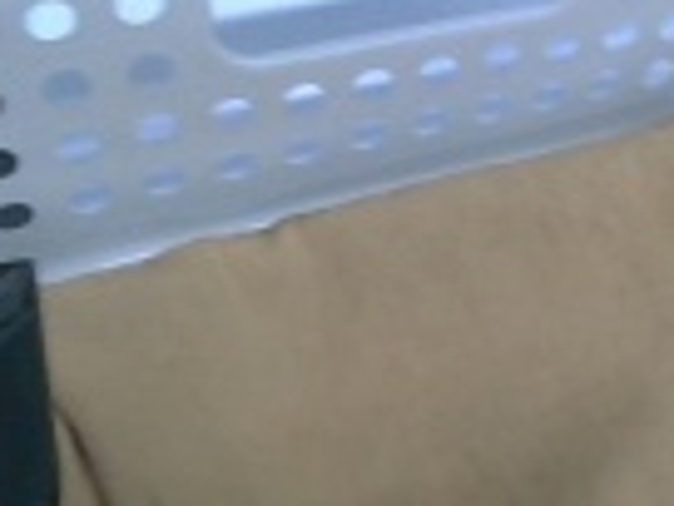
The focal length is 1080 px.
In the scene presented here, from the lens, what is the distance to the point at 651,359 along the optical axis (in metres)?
0.216

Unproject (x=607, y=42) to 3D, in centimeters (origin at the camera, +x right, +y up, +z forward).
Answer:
(6.1, 4.7, 23.5)

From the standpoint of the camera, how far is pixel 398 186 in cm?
24.8

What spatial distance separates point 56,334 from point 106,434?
0.020 m

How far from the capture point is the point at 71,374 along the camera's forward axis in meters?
0.185

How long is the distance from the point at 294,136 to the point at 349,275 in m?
0.031

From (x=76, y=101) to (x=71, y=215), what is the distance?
0.030 meters

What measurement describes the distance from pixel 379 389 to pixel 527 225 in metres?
0.050

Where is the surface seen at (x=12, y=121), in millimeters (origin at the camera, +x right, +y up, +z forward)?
(-57, 24, 201)

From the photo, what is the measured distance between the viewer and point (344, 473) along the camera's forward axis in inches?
7.73

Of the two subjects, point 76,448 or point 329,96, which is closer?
point 76,448

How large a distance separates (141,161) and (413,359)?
0.066m

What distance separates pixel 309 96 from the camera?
0.221 metres

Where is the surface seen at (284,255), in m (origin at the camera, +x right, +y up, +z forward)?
(-0.010, 0.000, 0.224)

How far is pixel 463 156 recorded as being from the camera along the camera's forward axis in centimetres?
24.9

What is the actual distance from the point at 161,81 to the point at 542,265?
0.281 ft

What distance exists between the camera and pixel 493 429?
0.675 feet

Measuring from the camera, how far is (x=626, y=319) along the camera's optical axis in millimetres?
220

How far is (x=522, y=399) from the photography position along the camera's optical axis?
0.689 feet
